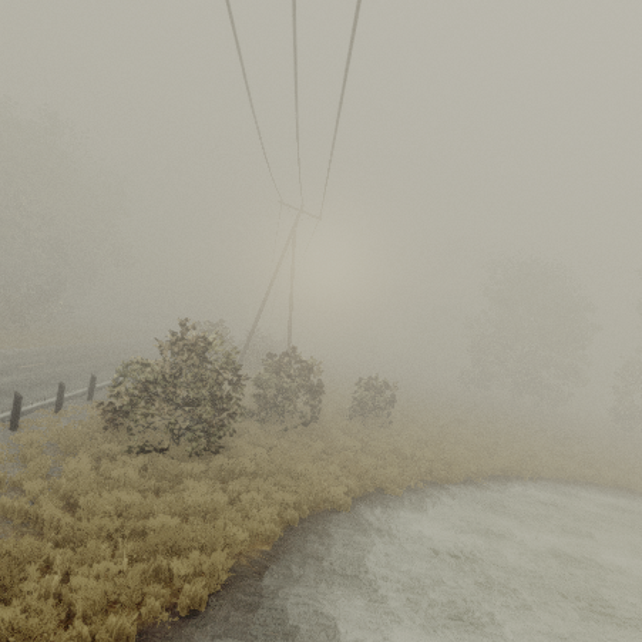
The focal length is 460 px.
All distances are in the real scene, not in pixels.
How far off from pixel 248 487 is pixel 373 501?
141 inches

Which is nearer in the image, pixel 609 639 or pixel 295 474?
pixel 609 639

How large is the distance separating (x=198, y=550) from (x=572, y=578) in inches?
331

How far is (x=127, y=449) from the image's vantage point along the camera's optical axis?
473 inches

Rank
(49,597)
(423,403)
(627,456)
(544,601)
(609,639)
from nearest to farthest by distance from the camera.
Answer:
(49,597) → (609,639) → (544,601) → (627,456) → (423,403)

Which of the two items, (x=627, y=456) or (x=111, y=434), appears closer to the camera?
(x=111, y=434)

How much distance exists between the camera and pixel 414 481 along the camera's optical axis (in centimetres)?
1467

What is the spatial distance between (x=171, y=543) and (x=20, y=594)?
210cm

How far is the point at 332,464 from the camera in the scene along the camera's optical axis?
1368 centimetres

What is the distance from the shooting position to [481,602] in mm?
8189

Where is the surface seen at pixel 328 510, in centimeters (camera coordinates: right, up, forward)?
(21, -482, 1115)

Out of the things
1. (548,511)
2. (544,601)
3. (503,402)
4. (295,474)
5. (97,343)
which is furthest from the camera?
(503,402)

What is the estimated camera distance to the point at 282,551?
872 cm

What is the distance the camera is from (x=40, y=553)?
6.63 m

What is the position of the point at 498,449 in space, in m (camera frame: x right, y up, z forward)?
(8.17, -5.95, 20.06)

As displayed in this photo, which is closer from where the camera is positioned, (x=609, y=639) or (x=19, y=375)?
(x=609, y=639)

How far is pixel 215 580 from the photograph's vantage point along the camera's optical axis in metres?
7.08

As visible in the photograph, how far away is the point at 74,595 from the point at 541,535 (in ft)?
37.7

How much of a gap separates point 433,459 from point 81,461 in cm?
1158

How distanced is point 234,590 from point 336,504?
4.45m

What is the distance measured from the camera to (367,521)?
1093 cm
